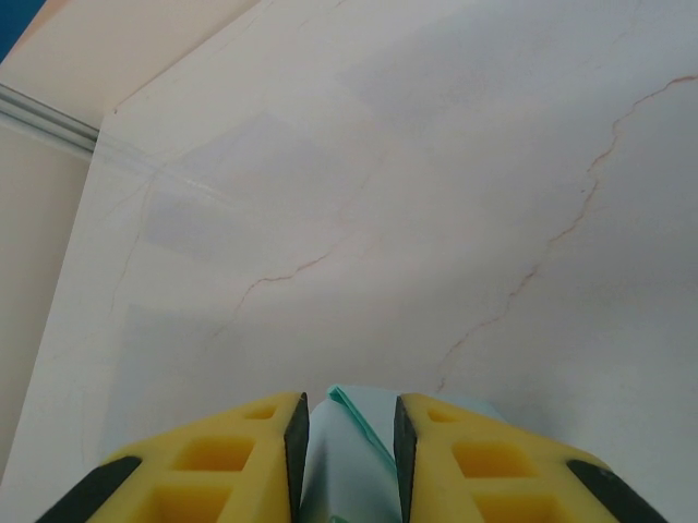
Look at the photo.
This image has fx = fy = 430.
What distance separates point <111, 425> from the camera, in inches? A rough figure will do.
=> About 15 in from the camera.
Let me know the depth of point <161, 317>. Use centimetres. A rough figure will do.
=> I'd say 37 cm.
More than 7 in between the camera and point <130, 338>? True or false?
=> true
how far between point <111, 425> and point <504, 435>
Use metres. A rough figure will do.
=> Around 0.40 m.
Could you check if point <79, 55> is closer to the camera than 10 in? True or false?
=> false
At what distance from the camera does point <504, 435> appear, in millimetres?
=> 71 mm or so.
